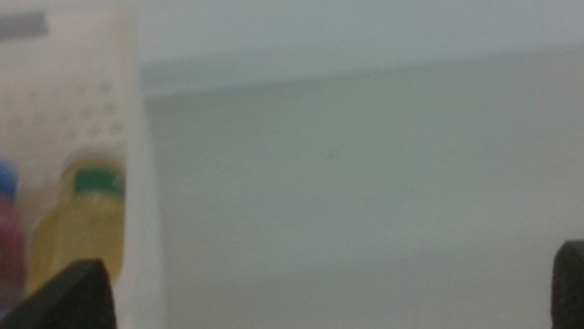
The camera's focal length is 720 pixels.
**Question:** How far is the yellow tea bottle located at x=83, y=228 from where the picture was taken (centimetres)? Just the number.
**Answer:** 41.3

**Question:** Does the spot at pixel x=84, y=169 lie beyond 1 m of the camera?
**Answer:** no

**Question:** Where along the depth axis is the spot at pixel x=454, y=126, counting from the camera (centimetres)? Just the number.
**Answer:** 60.8

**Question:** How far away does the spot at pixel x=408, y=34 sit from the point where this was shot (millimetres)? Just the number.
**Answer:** 615

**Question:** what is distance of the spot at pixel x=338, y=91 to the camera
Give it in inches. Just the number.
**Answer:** 25.2

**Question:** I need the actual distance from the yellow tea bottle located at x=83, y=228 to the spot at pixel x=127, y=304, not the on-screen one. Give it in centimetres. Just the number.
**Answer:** 14.7

